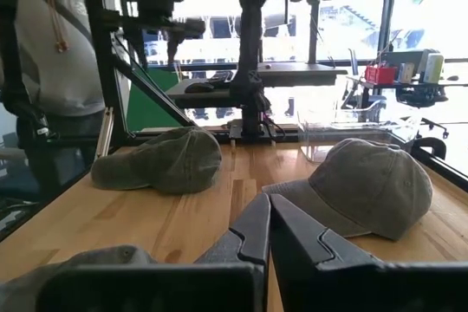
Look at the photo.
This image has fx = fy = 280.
teleop check: sideways distance from claw to the grey hat at pixel [10, 295], in centimetres?
20.4 cm left.

what's the forward distance to the grey hat at pixel [10, 295] from the fingertips along the approach axis
(in centimetres)
Approximately 7.6 cm.

